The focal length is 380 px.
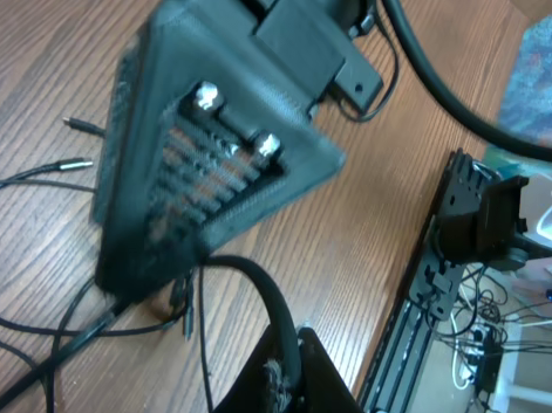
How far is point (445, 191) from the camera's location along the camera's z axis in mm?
520

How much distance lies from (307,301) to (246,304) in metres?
0.072

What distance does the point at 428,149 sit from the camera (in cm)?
55.8

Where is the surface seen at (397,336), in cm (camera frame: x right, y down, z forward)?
(14.7, 15.7, 45.1)

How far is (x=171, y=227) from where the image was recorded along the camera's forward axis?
0.116m

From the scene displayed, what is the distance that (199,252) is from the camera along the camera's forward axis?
0.121 metres

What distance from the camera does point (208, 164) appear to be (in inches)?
4.42

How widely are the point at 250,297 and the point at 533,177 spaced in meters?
0.310

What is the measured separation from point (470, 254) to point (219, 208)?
391 mm

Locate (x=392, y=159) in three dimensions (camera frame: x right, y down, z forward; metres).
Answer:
(0.164, -0.066, 0.529)

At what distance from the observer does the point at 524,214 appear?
34.8 cm

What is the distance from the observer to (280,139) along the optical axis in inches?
4.33

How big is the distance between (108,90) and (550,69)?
2.998 feet

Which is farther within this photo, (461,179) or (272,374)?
(461,179)

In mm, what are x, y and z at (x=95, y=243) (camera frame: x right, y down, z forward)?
(-172, 36, 372)

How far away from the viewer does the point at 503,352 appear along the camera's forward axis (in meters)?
1.568

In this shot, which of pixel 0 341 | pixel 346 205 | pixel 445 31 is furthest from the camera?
pixel 445 31

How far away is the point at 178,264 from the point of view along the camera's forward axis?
0.121m

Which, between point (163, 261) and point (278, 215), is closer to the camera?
point (163, 261)

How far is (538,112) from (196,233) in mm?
1081

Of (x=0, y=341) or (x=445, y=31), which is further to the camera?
(x=445, y=31)

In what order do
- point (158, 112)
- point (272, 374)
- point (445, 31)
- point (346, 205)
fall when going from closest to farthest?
point (272, 374) → point (158, 112) → point (346, 205) → point (445, 31)

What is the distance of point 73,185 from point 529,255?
1.498 ft
